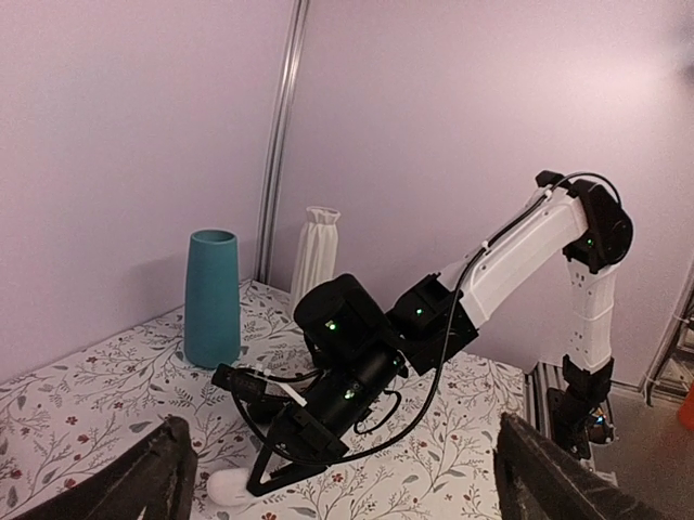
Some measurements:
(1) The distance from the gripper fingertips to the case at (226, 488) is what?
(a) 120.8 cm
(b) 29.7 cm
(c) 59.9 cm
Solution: b
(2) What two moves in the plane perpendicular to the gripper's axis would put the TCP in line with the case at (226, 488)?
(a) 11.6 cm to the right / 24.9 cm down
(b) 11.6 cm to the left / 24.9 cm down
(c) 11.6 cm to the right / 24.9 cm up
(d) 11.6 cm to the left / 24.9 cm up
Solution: b
